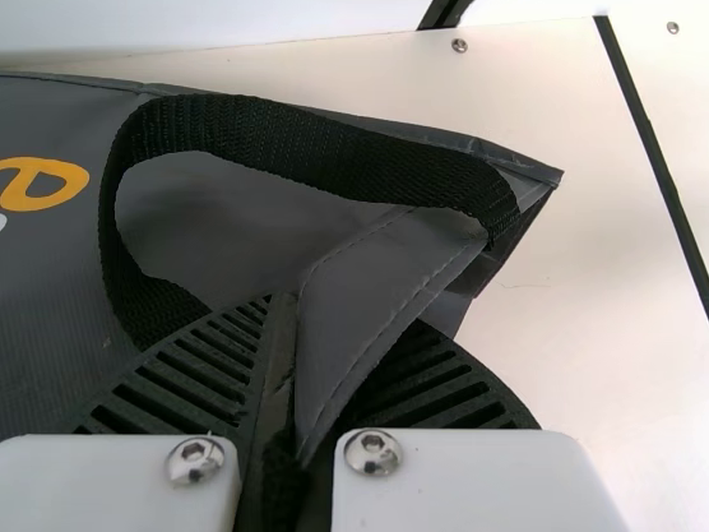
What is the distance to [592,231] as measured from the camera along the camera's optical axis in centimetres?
43.2

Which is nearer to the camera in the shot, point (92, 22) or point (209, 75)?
point (92, 22)

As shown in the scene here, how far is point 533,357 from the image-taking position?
0.393 meters

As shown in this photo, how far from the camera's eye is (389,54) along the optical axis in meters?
0.416

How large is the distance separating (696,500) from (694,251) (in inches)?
8.34

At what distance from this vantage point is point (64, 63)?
34.6cm

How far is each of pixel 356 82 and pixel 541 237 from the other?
200 millimetres

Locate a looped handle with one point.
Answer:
(285, 143)

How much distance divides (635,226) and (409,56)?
0.821 ft

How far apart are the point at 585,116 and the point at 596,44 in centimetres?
8.3

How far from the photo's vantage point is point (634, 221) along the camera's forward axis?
44.6 cm

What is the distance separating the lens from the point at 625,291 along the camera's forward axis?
42.8 cm

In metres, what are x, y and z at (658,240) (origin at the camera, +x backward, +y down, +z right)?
(-0.449, -0.023, 0.274)

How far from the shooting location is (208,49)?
1.228 ft

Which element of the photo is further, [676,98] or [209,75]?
[676,98]

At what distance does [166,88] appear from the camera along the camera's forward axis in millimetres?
354

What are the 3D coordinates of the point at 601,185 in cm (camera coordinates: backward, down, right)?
(-44.4, -7.2, 22.0)

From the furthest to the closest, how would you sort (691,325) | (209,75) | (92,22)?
(691,325) > (209,75) > (92,22)
